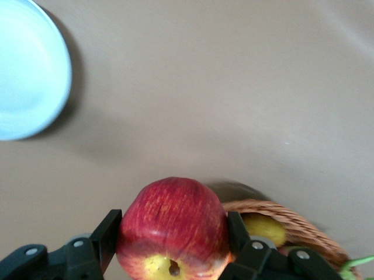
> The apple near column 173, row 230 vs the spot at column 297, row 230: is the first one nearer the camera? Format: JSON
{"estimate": true}
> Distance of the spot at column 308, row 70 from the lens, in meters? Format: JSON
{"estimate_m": 0.344}
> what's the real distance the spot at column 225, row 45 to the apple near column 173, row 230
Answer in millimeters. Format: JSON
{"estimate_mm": 287}
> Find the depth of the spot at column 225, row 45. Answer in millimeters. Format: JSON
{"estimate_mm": 329}
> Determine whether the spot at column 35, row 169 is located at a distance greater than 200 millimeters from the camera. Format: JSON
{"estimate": true}
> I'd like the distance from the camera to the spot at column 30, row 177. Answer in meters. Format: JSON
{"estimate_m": 0.351}
